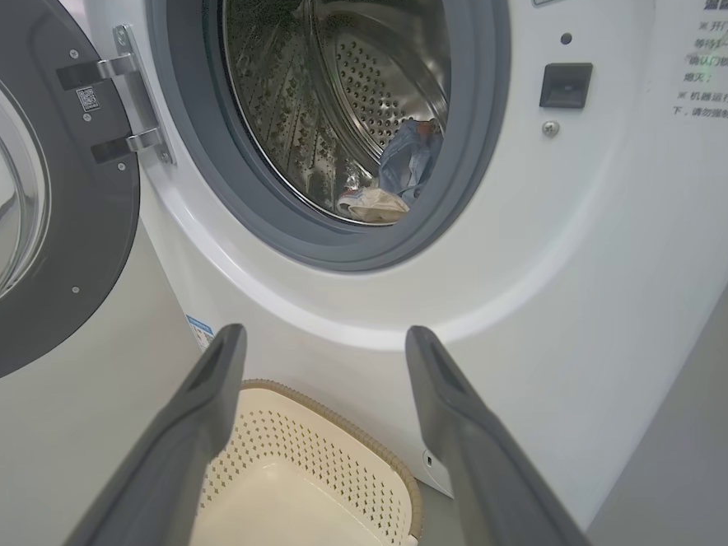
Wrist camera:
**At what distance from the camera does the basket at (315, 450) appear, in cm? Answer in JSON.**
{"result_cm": 49.1}

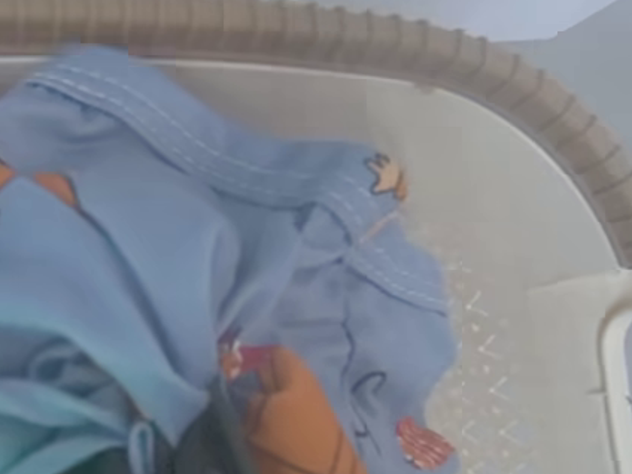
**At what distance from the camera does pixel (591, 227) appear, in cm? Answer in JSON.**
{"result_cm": 18.6}

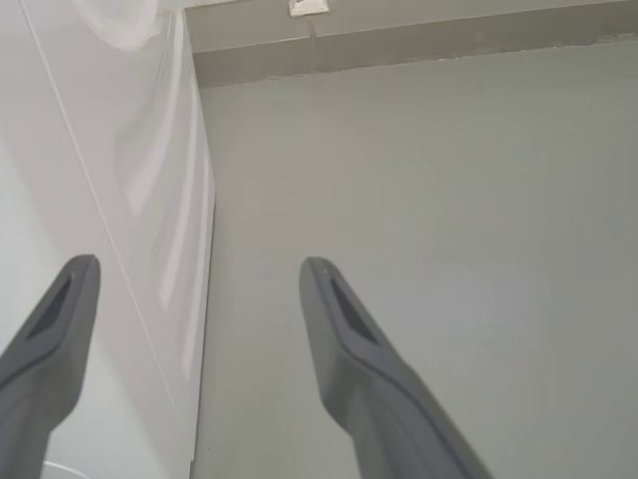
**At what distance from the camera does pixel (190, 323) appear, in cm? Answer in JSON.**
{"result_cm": 46.4}

